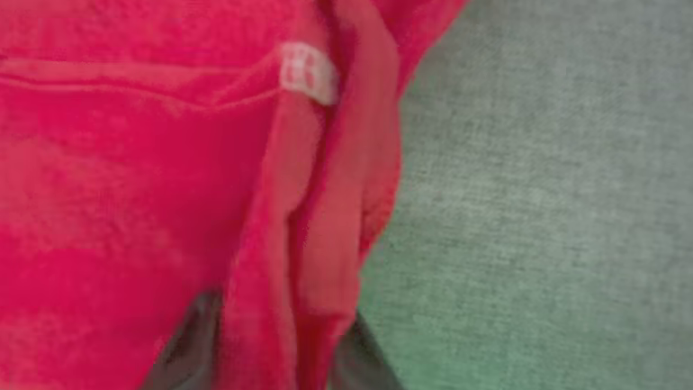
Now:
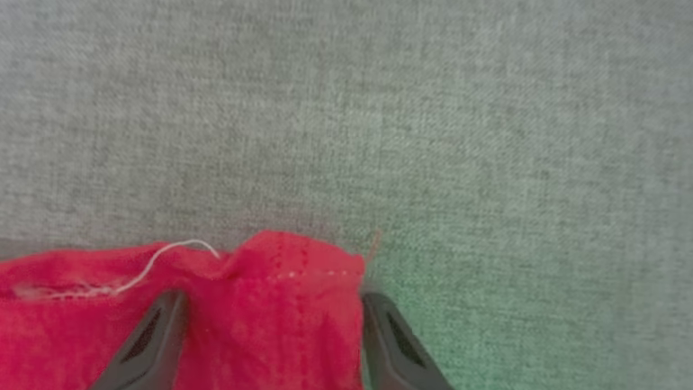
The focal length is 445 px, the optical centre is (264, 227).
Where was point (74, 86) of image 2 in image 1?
out of view
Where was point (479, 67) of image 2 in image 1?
out of view
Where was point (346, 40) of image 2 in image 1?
out of view
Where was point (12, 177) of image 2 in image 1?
out of view
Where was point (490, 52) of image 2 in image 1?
out of view
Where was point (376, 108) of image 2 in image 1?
out of view
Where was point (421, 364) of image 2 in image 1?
on the gripper
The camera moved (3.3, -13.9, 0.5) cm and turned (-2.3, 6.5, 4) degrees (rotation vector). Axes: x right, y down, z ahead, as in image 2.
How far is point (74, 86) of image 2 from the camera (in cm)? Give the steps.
In image 1: out of view, so can't triangulate
Depth ≈ 10.5 cm
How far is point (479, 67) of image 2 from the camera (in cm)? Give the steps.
In image 1: out of view, so can't triangulate
Depth ≈ 11.6 cm
